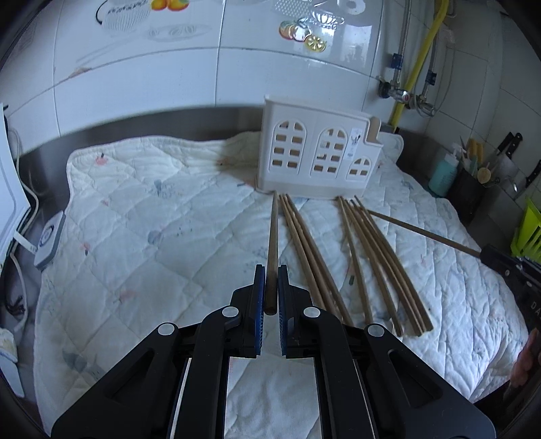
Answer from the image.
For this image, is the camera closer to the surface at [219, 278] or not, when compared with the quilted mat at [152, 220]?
Yes

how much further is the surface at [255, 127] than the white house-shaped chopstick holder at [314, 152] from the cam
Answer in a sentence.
It's 6.9 cm deeper.

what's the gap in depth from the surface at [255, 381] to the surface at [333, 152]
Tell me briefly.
Approximately 15.3 cm.

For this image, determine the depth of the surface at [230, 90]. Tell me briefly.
Maybe 31.1 cm.

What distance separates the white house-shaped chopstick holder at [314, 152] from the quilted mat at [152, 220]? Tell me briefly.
roughly 24.1 cm

